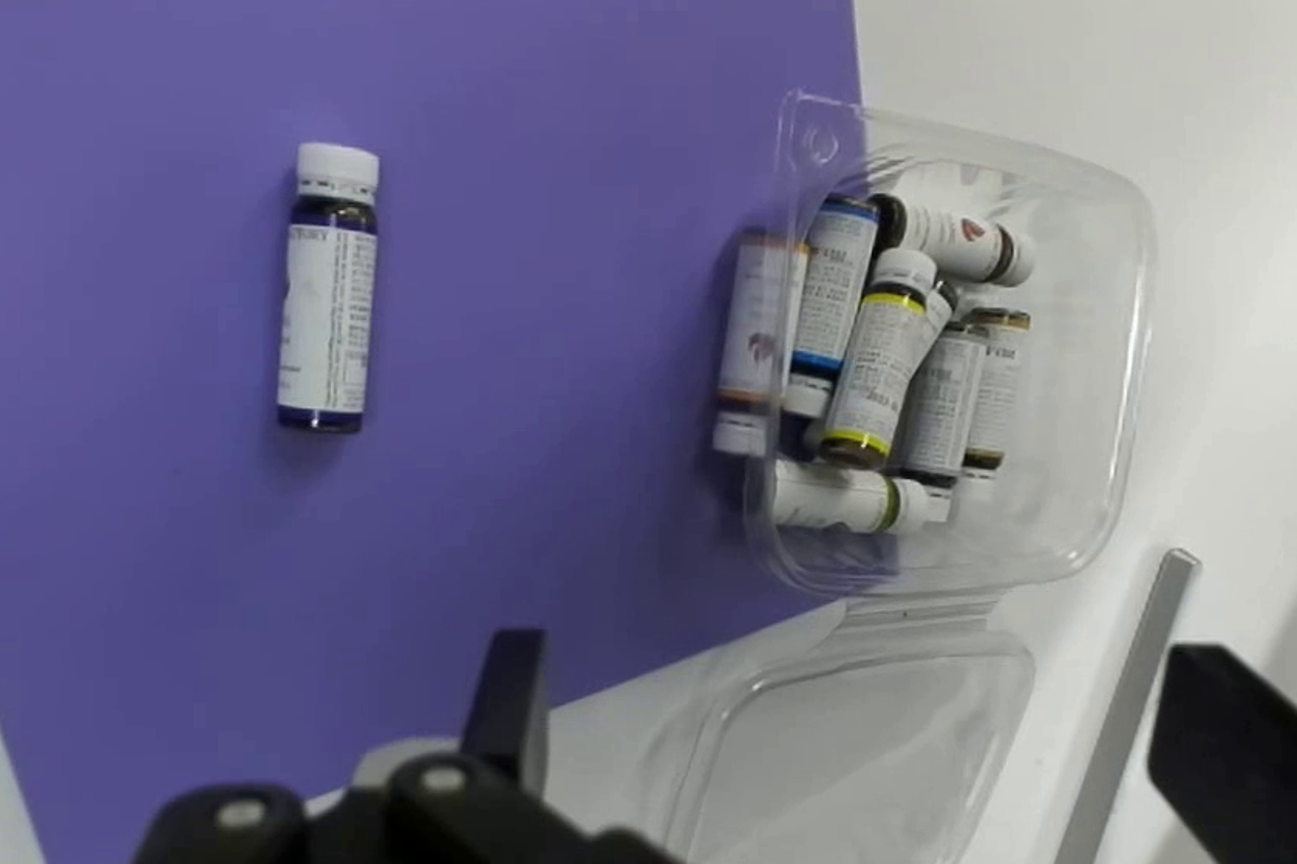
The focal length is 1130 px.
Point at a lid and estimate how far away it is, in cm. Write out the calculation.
Pixel: (333, 166)
Endpoints: (297, 165), (378, 179)
Size in the image = √((378 - 297)² + (179 - 165)²) = 82 px
Real size ≈ 2.2 cm
Depth = focal length × real size / size in the image = 1130 × 2.2 / 82 = 30.3 cm
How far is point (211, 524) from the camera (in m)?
0.33
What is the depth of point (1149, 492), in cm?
55.8
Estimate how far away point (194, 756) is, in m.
0.34
